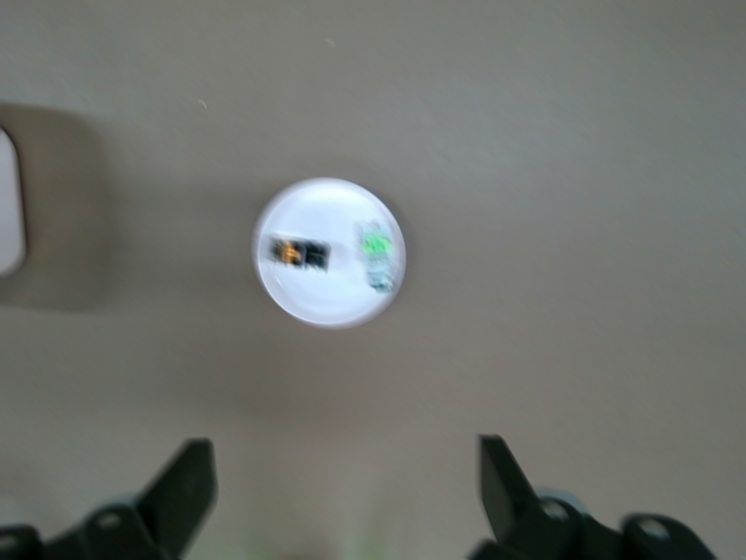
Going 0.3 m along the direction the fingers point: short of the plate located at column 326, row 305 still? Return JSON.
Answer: {"value": true}
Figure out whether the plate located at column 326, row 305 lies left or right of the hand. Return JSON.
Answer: {"value": "left"}
